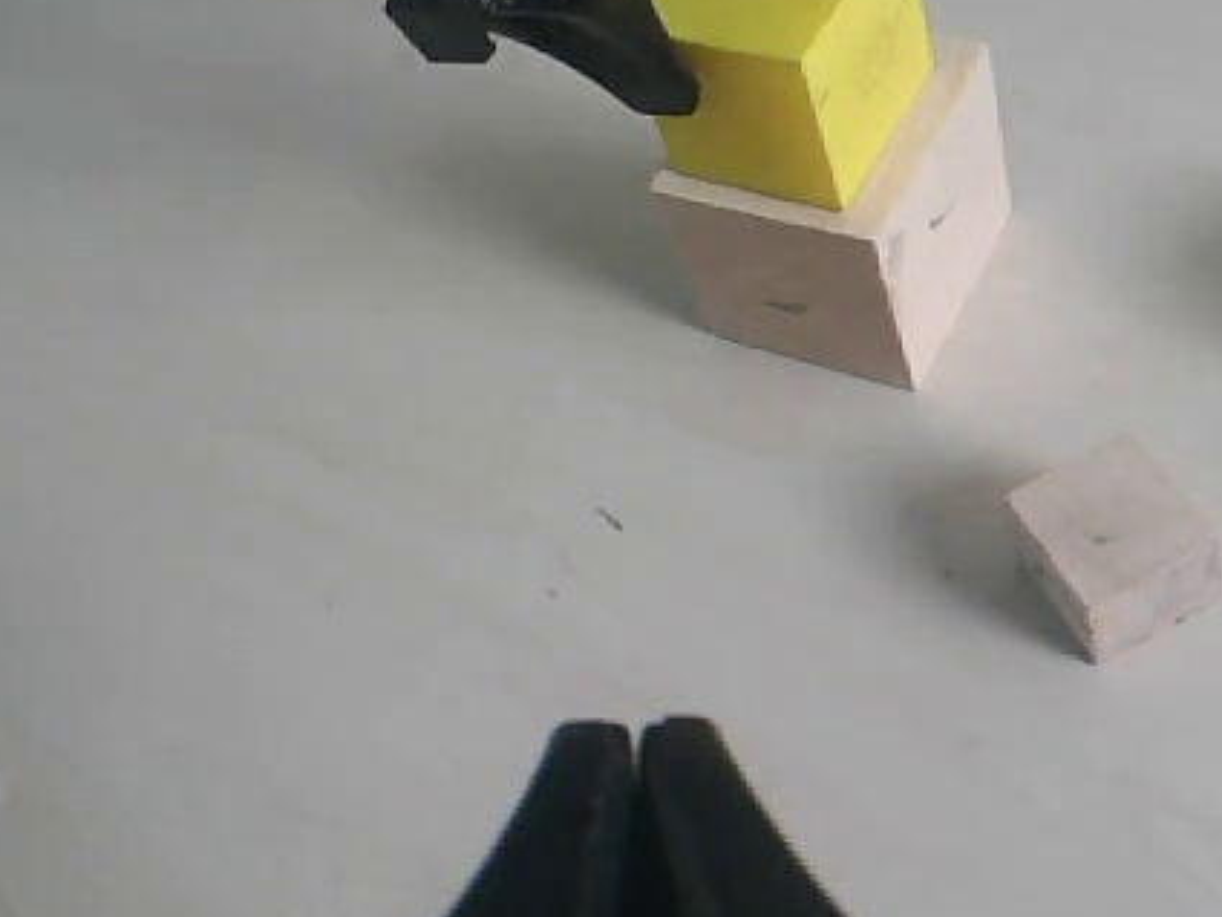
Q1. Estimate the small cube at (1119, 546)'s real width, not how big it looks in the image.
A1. 1.8 inches.

